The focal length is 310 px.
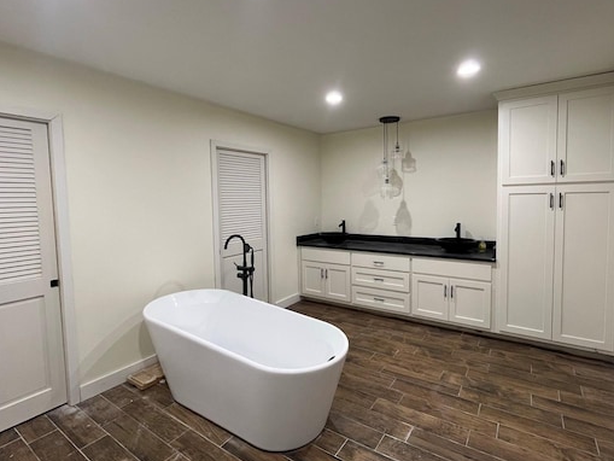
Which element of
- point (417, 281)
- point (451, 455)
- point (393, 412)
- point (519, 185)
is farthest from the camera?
point (417, 281)

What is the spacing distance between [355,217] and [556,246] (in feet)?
8.07

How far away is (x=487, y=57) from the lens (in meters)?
2.06

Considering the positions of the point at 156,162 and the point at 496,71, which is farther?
the point at 156,162

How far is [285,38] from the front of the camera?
1.86 m

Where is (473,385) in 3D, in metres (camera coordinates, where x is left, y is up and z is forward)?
(-1.31, -1.20, 2.40)

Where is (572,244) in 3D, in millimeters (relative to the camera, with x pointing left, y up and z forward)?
(-2335, -116, 2575)

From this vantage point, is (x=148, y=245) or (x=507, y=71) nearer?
(x=507, y=71)

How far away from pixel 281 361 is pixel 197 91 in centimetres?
247

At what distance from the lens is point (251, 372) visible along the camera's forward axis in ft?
5.85

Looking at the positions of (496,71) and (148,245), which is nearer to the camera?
(496,71)

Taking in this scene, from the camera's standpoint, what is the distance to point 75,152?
2.32 meters

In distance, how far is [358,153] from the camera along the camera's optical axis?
4397 millimetres

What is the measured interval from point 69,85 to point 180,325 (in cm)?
200

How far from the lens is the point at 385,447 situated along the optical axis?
6.11 ft

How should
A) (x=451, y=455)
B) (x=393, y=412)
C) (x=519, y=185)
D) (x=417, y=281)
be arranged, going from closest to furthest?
(x=451, y=455), (x=393, y=412), (x=519, y=185), (x=417, y=281)

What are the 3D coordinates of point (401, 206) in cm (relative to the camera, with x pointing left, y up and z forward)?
(-130, 33, 413)

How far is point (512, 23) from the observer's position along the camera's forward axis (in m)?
1.64

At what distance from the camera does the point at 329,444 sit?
191cm

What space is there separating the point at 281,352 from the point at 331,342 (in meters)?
0.58

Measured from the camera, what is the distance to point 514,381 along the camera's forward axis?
241 centimetres

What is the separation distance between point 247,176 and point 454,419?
3.02 m

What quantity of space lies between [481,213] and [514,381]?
1872 millimetres
